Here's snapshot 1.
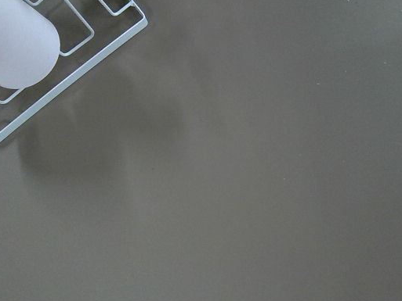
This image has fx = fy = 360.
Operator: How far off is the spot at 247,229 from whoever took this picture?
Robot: about 37.3 centimetres
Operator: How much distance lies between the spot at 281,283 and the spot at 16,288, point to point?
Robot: about 27.8 centimetres
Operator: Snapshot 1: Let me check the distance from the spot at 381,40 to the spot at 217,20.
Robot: about 18.1 centimetres
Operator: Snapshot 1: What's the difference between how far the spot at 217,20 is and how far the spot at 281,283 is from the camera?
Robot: about 5.8 centimetres
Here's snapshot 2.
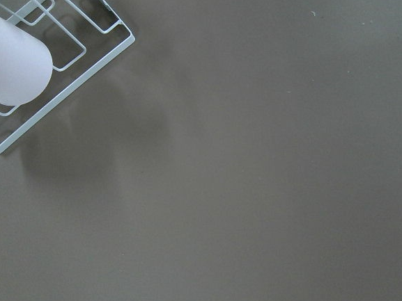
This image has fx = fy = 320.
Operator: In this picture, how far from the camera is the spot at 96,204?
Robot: about 39.2 centimetres
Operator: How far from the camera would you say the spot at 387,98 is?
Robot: about 37.4 centimetres
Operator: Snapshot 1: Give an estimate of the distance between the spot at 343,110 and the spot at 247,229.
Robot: about 16.2 centimetres
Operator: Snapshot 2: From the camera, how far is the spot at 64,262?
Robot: about 38.6 centimetres
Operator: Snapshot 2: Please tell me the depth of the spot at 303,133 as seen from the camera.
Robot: about 37.9 centimetres
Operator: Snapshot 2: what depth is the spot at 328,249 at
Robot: about 35.9 centimetres
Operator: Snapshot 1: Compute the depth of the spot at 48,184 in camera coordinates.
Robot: about 40.3 centimetres
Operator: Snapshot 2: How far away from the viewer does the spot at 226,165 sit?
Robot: about 38.3 centimetres
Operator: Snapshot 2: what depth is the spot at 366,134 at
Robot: about 37.1 centimetres
